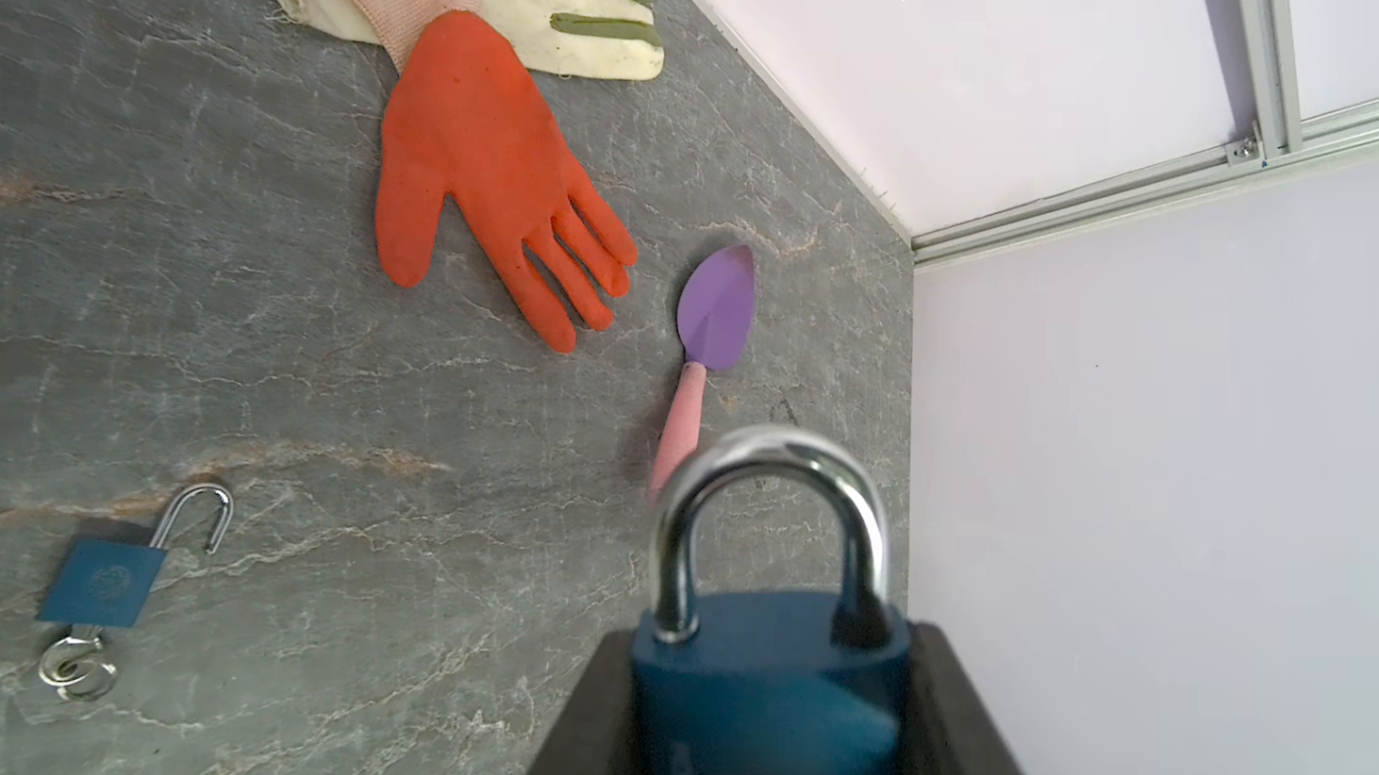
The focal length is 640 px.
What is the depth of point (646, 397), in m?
0.43
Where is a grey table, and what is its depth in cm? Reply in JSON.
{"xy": [134, 239], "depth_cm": 24.4}
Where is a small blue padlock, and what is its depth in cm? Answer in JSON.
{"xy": [100, 583], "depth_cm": 21.4}
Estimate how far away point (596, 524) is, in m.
0.38
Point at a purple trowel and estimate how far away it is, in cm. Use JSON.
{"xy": [718, 314], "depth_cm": 49.0}
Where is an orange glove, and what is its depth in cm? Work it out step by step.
Location: (486, 160)
Edge pixels: (376, 209), (547, 106)
Apparent span = sqrt((547 - 376)**2 + (209 - 106)**2) = 200 px
Actual span ~ 11.4 cm
Depth = focal length * actual span / apparent span = 640 * 11.4 / 200 = 36.5 cm
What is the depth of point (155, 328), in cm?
24.4
